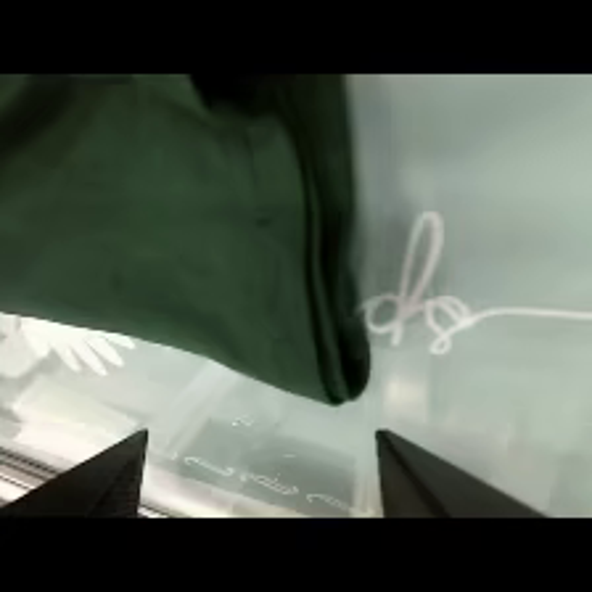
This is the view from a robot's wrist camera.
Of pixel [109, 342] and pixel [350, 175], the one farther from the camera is pixel [109, 342].
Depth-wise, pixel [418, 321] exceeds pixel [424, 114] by 4.4 centimeters.
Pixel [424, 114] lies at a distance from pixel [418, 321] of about 6.5 centimeters.
